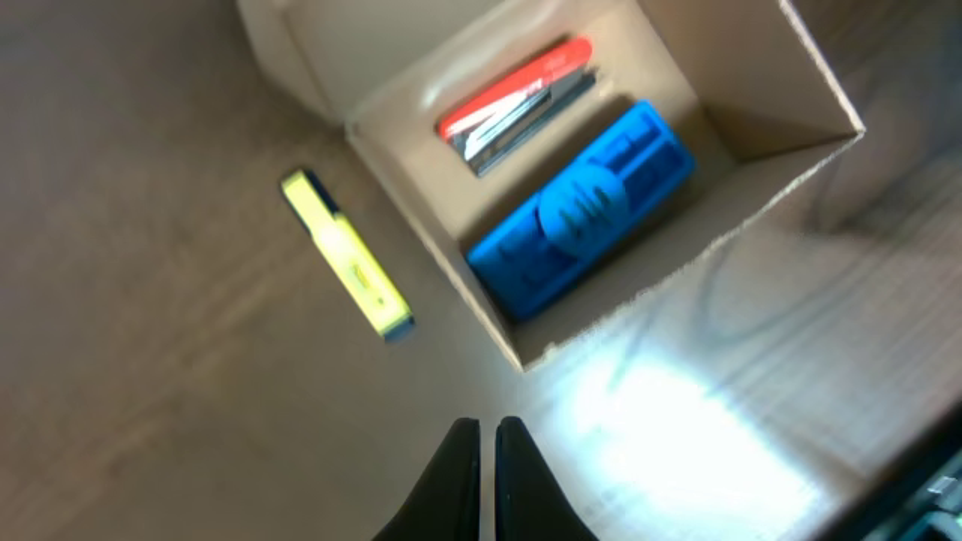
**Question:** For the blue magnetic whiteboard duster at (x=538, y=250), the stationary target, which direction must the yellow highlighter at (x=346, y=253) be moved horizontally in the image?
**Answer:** right

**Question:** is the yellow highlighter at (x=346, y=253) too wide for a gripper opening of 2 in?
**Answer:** no

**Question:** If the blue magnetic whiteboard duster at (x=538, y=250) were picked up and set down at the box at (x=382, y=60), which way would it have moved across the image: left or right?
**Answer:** left

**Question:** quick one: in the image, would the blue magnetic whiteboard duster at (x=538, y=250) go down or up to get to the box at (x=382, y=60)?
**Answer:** up

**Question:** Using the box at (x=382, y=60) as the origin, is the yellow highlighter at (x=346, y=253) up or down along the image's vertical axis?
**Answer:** down

